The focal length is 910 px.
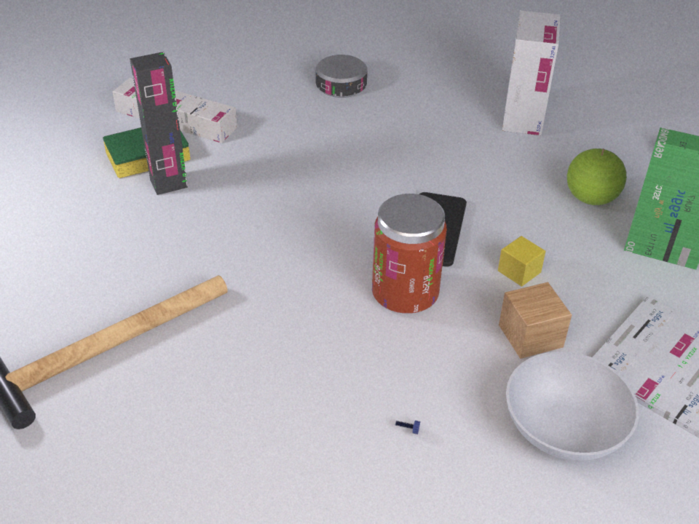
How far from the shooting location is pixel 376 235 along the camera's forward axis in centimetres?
106.5

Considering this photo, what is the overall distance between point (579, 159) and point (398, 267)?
35.5cm

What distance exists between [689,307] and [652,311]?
5.6cm

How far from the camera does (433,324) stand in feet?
3.636

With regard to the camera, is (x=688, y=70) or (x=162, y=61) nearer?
(x=162, y=61)

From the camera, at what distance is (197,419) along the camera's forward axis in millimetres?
997

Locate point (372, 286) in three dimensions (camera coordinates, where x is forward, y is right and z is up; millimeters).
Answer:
(1134, 29, -31)

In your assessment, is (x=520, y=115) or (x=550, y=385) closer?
(x=550, y=385)

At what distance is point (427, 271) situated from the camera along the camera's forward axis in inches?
42.20

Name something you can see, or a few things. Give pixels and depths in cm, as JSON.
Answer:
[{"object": "can", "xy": [341, 76], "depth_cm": 146.2}, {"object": "jar", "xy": [408, 252], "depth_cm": 104.5}]

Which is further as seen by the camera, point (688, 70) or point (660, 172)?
point (688, 70)

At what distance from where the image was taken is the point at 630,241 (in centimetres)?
119.8

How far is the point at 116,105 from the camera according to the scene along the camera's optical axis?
1.429 m

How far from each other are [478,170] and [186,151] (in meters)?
0.432

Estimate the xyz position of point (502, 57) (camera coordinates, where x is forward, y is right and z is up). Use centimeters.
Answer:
(158.1, 26.7, 35.6)

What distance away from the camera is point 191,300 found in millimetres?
1103

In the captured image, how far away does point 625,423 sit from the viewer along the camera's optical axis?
96.9cm

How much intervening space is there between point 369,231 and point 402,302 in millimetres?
165
